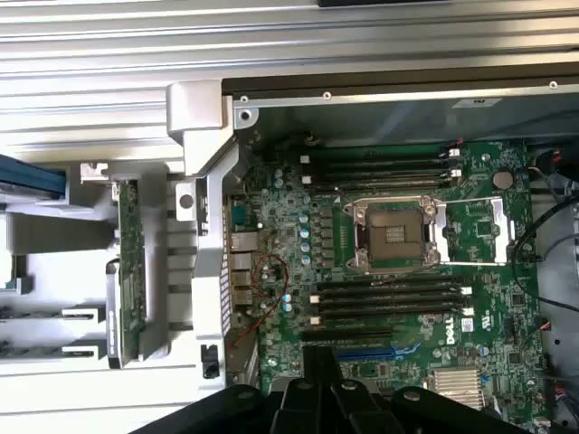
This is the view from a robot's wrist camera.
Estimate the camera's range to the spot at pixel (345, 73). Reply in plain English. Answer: About 0.213 m.
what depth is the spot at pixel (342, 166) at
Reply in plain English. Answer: Close to 0.362 m.
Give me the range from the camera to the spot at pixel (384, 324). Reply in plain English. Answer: Roughly 0.357 m from the viewpoint.
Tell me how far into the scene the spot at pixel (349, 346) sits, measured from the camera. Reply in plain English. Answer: The spot at pixel (349, 346) sits about 0.356 m away.
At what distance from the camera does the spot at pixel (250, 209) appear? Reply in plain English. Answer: 0.363 m.
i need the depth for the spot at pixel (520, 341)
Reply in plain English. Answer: The spot at pixel (520, 341) sits about 0.356 m away.
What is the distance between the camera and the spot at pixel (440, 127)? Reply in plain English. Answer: 0.311 m.
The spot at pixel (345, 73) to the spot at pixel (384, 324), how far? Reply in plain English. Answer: Close to 0.248 m.
